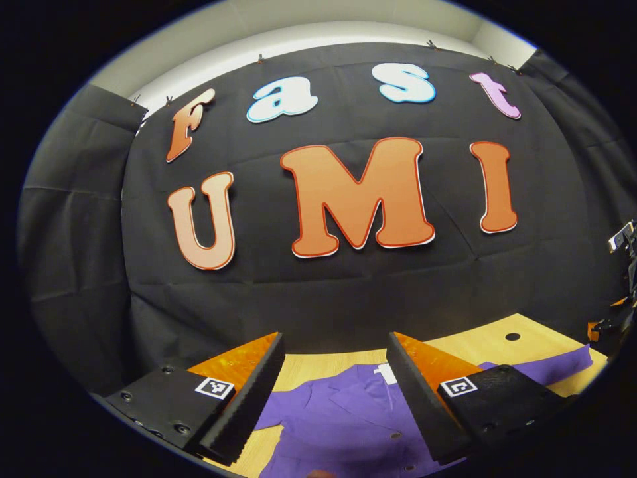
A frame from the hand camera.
Looking at the surface at (321, 356) and the surface at (286, 93), the camera sits closer to the surface at (286, 93).
From where the picture was taken, the surface at (233, 317) is about 68cm away.
The scene depth at the surface at (174, 149) is 65cm.
The actual distance between the surface at (233, 317) and the surface at (395, 214) is close to 66cm.
The surface at (234, 113) has a depth from the camera of 60cm.
Seen from the camera, the surface at (395, 214) lies at a depth of 52cm.
